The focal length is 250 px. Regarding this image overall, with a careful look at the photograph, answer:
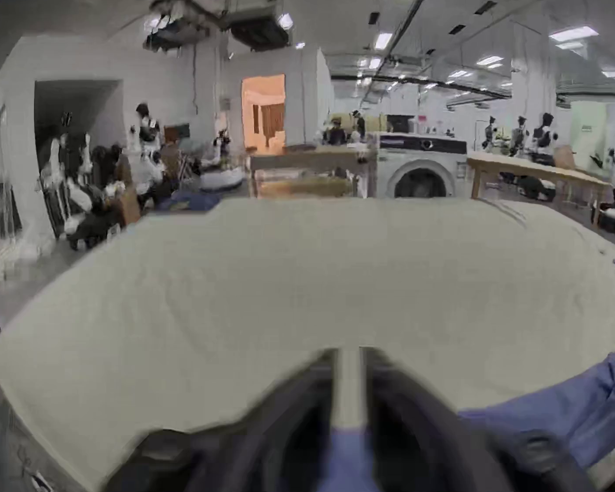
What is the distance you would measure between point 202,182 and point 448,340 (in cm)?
405.2

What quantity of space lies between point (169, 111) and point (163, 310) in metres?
5.753

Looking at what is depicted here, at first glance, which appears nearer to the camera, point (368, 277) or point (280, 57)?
point (368, 277)

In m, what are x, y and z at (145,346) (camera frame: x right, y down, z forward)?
(-0.267, 0.161, 0.334)

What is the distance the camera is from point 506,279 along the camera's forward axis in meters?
0.427

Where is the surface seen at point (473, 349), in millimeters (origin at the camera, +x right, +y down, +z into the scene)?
(240, 158, 292)

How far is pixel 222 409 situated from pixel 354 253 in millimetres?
447

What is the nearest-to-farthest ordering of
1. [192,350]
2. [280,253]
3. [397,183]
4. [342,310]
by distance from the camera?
1. [192,350]
2. [342,310]
3. [280,253]
4. [397,183]

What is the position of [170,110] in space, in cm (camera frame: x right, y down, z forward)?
(-310.9, -289.0, 447.9)

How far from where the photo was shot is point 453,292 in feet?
1.374

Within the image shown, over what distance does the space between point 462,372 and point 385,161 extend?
4.326 feet

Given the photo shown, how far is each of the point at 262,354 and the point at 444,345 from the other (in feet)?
0.871

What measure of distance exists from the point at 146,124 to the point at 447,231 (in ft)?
12.585

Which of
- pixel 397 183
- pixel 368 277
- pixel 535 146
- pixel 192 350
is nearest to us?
pixel 192 350

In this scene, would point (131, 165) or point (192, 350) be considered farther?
point (131, 165)

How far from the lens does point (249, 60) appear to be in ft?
16.755

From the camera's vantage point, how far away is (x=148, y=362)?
30.5 cm

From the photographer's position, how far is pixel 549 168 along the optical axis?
4.205 ft

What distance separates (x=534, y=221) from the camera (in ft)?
2.327

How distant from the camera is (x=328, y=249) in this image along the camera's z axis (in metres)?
0.618

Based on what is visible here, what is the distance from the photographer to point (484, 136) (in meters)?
5.266

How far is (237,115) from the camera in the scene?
5.761m

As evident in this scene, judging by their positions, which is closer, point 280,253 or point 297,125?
point 280,253
